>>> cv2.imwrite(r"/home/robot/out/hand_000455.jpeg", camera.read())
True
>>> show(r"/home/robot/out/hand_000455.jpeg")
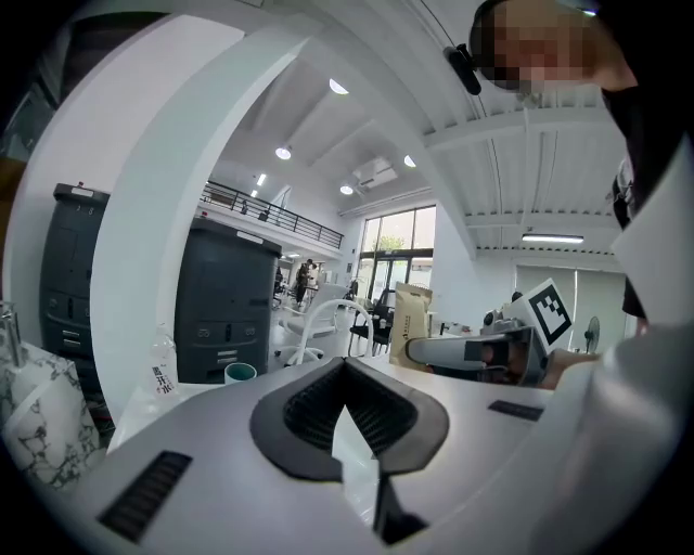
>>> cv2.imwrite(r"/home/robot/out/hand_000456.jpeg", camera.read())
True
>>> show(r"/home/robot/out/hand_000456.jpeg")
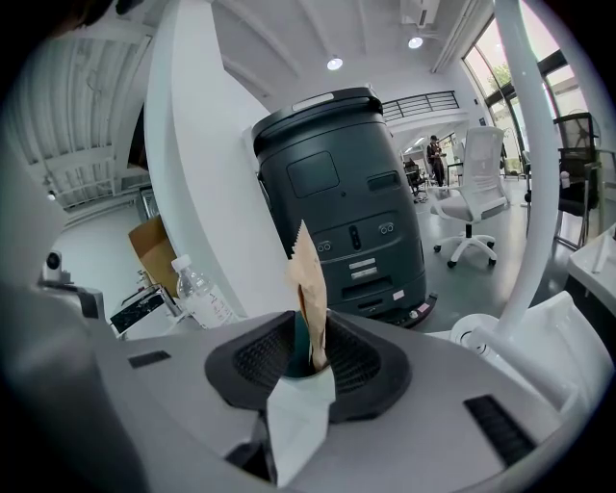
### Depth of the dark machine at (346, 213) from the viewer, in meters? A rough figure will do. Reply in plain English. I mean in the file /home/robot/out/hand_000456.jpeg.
Maybe 0.5 meters.

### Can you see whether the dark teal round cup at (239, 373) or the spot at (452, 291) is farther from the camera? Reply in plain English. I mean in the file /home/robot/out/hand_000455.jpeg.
The spot at (452, 291) sits farther back.

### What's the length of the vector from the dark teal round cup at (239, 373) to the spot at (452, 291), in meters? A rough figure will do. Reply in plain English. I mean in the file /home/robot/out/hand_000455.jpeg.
Approximately 4.7 meters.

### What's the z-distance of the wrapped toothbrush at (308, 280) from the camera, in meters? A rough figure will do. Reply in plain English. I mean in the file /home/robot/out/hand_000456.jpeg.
Somewhere near 0.1 meters.

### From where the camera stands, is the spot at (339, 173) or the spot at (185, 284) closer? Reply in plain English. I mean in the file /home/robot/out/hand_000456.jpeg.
The spot at (185, 284) sits closer.

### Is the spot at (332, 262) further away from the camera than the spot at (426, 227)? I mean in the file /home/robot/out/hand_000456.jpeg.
no

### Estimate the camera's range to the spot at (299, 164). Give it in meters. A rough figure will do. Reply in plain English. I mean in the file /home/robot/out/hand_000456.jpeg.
It's roughly 0.4 meters from the lens.

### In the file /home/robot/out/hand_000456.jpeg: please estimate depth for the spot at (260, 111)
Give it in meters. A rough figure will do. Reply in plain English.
The spot at (260, 111) sits about 1.9 meters away.

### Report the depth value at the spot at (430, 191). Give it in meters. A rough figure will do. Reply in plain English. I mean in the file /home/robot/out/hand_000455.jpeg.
The camera is 4.4 meters from the spot at (430, 191).

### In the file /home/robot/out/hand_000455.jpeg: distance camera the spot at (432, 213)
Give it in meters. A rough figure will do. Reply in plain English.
4.9 meters from the camera.

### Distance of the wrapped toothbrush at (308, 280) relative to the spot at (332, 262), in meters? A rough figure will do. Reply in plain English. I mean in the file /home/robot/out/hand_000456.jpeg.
It's about 0.4 meters.

